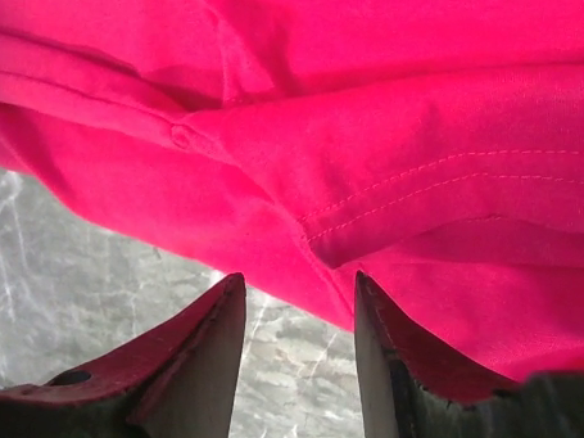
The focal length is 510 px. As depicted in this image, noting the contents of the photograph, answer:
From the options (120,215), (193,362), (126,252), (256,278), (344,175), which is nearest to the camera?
(193,362)

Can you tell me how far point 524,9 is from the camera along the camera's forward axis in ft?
0.396

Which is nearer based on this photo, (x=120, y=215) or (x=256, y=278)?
(x=256, y=278)

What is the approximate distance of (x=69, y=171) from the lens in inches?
9.96

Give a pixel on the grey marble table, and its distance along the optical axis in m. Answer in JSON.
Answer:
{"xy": [22, 239], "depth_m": 0.343}

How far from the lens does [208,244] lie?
22.3 cm

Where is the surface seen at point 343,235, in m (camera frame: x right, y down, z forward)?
(0.017, 0.005, 0.163)

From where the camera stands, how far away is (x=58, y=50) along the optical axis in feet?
0.738

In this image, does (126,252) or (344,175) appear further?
(126,252)

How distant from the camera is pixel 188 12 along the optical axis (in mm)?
180

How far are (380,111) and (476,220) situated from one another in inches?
1.73

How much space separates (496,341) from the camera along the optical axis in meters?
0.163

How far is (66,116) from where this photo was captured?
8.93 inches

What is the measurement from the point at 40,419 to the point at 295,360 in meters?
0.206

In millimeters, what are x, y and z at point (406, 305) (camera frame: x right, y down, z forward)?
(41, 31, 179)

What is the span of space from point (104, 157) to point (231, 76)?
9.5cm

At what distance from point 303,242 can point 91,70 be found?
121 mm

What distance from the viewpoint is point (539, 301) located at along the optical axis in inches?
5.98
